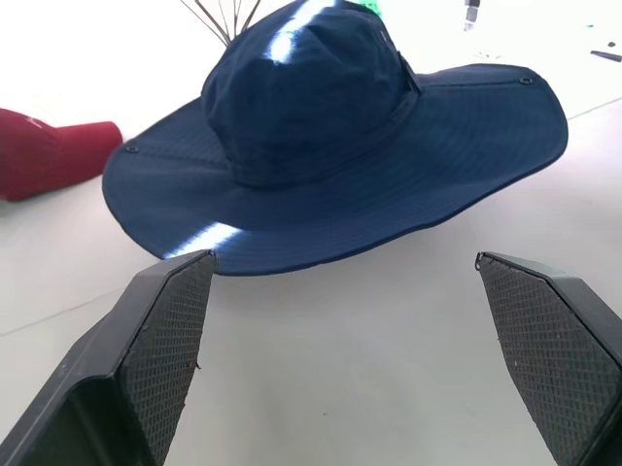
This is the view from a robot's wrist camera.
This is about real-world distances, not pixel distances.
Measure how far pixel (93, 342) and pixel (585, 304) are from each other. 0.084m
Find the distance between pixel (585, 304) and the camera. 0.068m
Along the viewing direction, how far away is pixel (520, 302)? 0.083m
